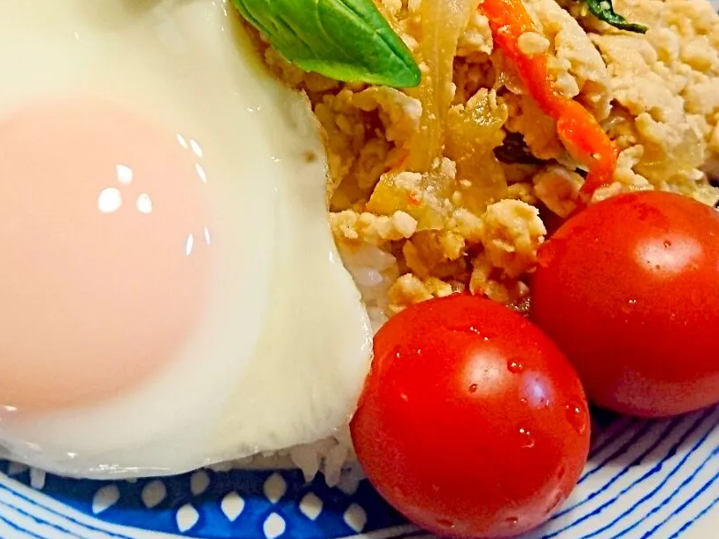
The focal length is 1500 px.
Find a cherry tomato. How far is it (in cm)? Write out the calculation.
Position in the image: (471, 420)
Endpoints: (411, 309), (529, 529)
Size in pixels = √((529 - 411)² + (529 - 309)²) = 250 px
Actual size ≈ 3.0 cm
Distance from the camera = focal length × actual size / size in pixels = 1500 × 3.0 / 250 = 18.0 cm
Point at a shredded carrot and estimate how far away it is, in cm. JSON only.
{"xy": [512, 32], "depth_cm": 20.2}
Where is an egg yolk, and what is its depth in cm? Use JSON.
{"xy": [55, 257], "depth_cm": 19.1}
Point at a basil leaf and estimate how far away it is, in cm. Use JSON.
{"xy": [319, 16], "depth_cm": 18.7}
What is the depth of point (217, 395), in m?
0.19
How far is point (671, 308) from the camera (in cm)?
18.3
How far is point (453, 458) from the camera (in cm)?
17.6
